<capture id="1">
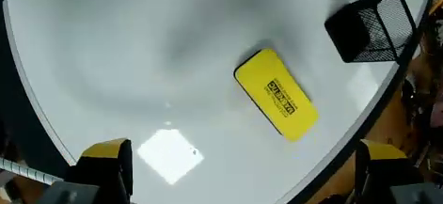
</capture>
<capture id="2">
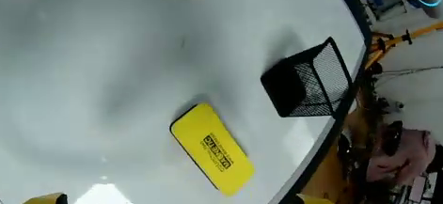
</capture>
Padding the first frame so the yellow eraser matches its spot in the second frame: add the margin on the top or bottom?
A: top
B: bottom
A

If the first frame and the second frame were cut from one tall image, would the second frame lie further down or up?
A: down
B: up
B

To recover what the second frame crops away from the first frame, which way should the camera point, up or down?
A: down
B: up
A

